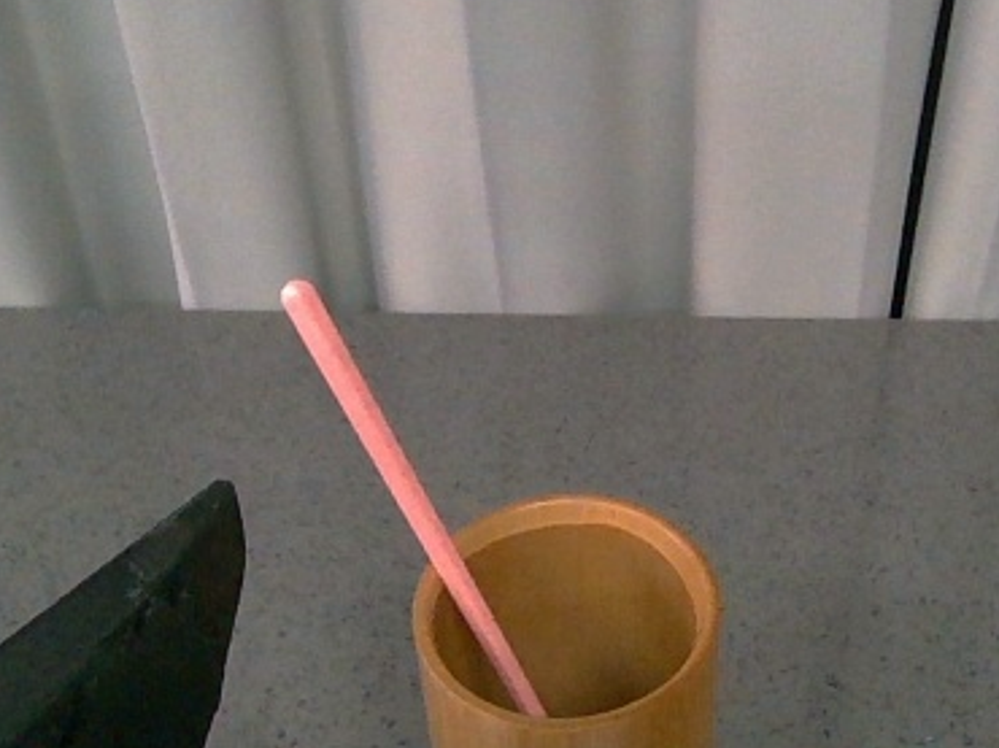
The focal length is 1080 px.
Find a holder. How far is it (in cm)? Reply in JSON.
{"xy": [571, 730], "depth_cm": 24.6}
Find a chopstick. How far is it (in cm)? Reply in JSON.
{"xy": [403, 487], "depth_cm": 25.4}
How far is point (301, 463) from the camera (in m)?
0.531
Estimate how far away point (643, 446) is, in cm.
54.0
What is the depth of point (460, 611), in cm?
28.4
